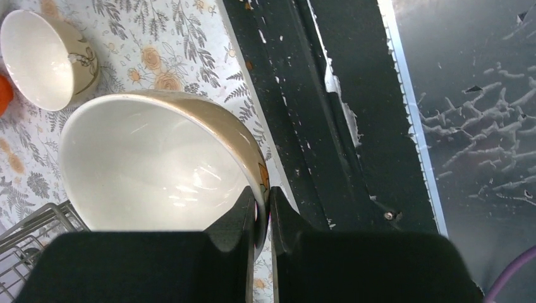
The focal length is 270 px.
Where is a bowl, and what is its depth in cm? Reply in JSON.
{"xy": [160, 160], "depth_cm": 18.0}
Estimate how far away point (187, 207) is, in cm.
18.9
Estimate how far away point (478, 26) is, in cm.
23.1
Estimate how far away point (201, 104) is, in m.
0.14
